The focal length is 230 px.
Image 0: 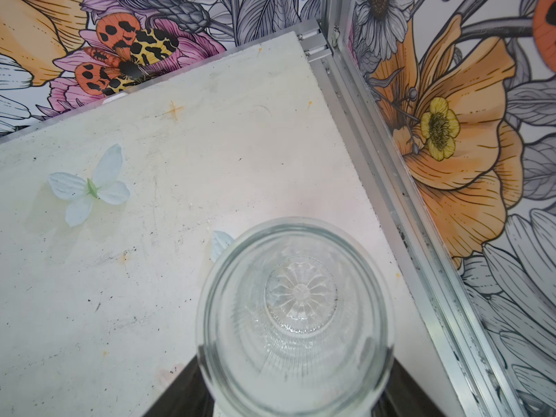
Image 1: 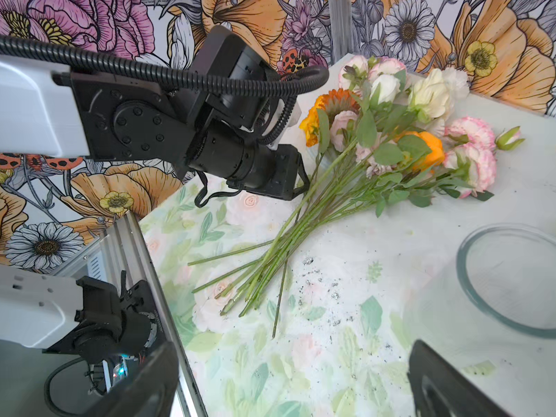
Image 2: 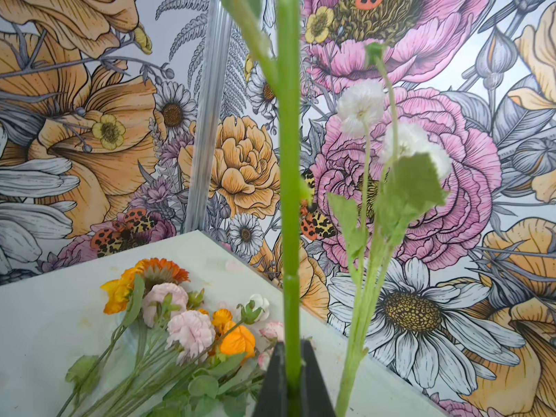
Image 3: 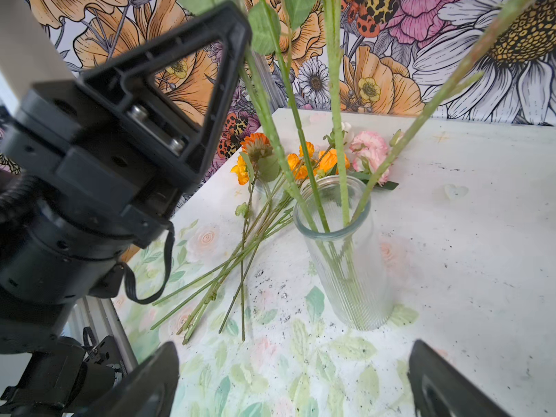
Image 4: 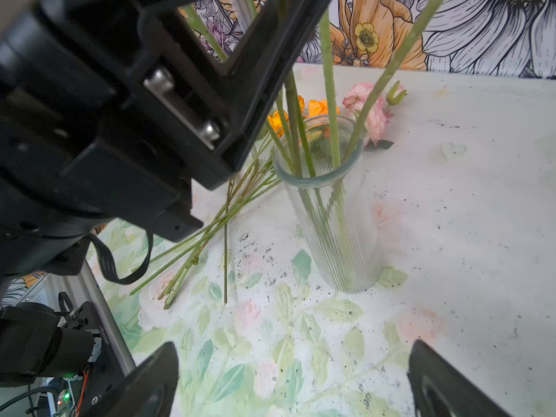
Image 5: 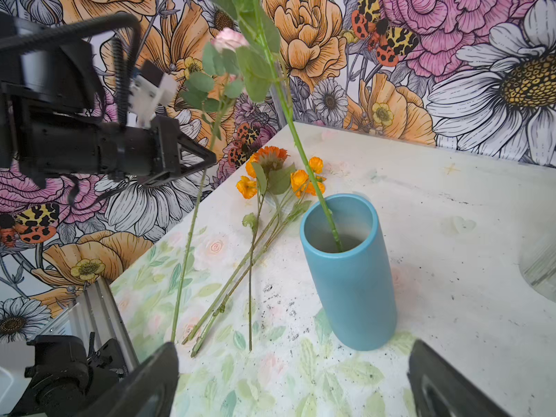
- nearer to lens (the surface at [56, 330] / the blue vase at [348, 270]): blue vase at [348, 270]
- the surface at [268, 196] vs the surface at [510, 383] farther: surface at [268, 196]
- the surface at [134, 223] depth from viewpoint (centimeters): 65.5
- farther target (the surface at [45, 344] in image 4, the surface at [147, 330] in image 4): surface at [147, 330] in image 4
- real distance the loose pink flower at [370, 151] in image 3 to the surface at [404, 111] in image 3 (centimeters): 23.8
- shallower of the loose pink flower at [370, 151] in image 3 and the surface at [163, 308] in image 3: loose pink flower at [370, 151] in image 3
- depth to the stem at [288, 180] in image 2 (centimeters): 5.7
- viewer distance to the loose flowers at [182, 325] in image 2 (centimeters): 36.9
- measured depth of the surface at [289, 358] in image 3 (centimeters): 32.2
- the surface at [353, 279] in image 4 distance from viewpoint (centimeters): 26.2
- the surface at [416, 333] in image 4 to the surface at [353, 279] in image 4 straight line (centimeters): 8.8
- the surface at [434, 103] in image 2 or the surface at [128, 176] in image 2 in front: surface at [434, 103] in image 2
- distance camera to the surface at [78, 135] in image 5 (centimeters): 25.8
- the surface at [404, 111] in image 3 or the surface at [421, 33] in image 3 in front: surface at [421, 33] in image 3
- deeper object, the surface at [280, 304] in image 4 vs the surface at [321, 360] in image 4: surface at [280, 304] in image 4
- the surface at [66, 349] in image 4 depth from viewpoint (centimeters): 34.9
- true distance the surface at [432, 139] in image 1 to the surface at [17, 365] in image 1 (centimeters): 87.9
